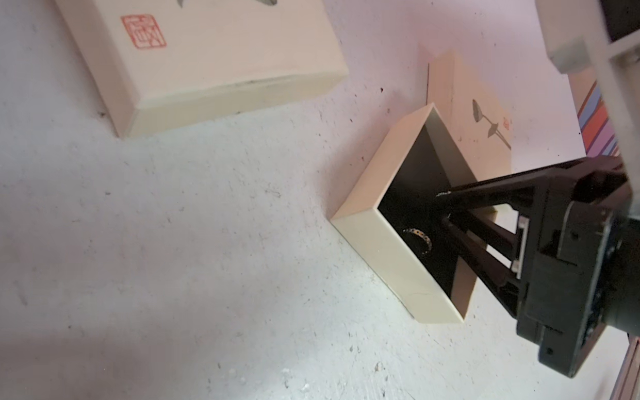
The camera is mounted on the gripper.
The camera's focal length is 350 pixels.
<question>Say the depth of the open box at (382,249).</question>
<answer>6.8 inches from the camera.</answer>
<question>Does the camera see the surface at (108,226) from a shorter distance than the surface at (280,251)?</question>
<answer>Yep</answer>
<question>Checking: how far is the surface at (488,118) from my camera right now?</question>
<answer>Somewhere near 10.4 inches.</answer>
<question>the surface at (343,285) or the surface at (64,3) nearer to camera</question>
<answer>I'd say the surface at (64,3).</answer>
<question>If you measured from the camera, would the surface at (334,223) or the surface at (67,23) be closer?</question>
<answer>It's the surface at (67,23).</answer>
